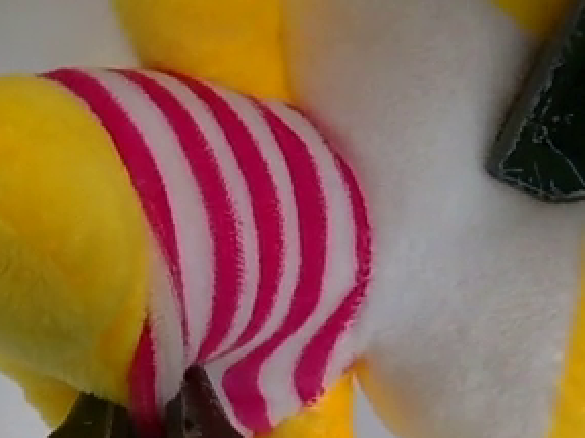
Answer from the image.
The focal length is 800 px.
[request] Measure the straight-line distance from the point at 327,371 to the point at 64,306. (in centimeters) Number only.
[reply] 6.0
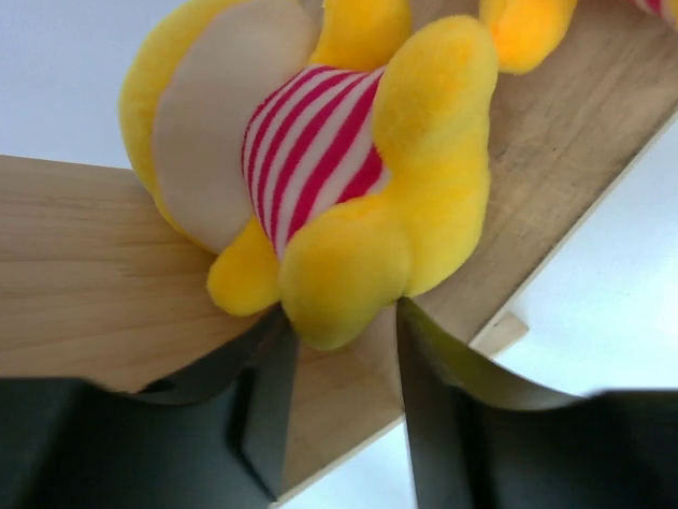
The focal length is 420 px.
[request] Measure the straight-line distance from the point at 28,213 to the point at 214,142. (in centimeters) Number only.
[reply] 8.3
